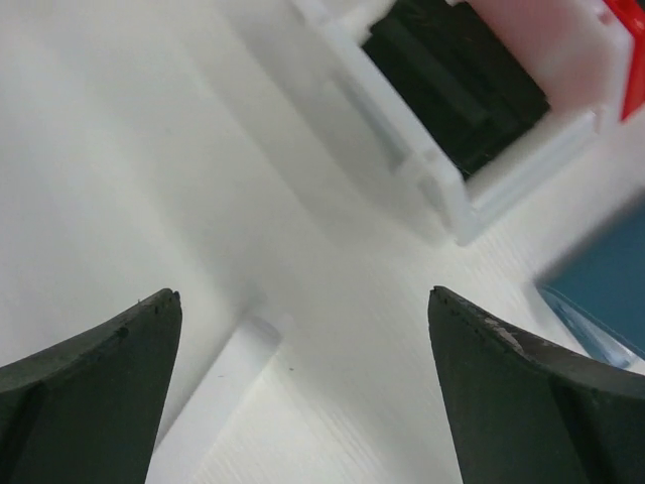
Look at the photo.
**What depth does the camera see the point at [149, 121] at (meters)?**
About 0.296 m

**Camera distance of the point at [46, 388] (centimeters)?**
About 7.2 cm

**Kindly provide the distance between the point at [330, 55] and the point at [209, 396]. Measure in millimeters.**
About 215 mm

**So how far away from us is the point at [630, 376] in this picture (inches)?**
About 3.1 in

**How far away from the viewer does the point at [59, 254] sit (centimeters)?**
About 29.4 cm

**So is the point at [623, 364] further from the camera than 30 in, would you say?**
No

